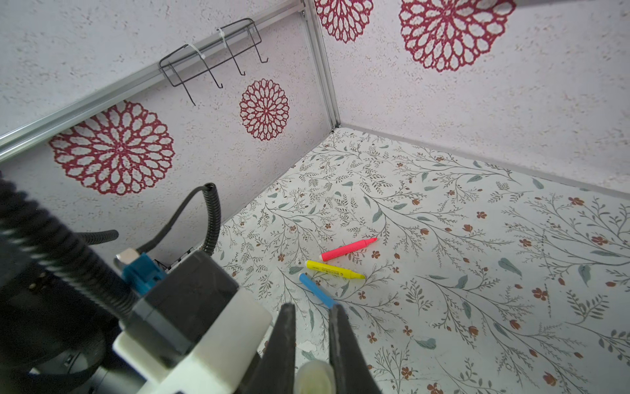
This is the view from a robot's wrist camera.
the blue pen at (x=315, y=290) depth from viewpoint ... 0.41 m
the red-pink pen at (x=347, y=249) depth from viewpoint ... 0.45 m
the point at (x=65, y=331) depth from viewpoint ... 0.12 m
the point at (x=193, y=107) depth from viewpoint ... 0.56 m
